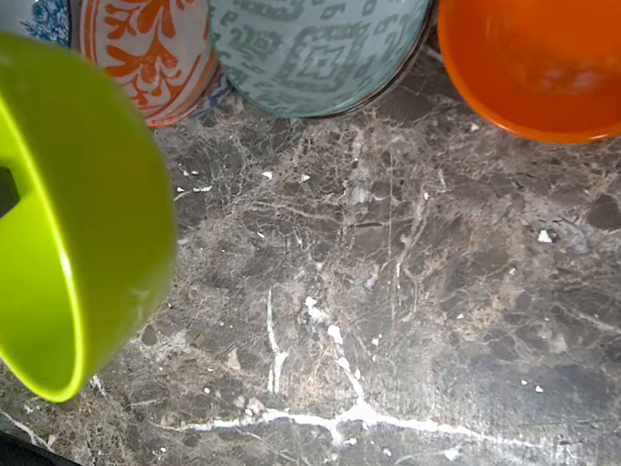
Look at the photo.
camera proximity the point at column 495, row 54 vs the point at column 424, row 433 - the point at column 495, row 54
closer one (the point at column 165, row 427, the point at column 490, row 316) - the point at column 490, row 316
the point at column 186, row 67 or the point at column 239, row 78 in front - the point at column 239, row 78
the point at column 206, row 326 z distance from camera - 34.9 centimetres
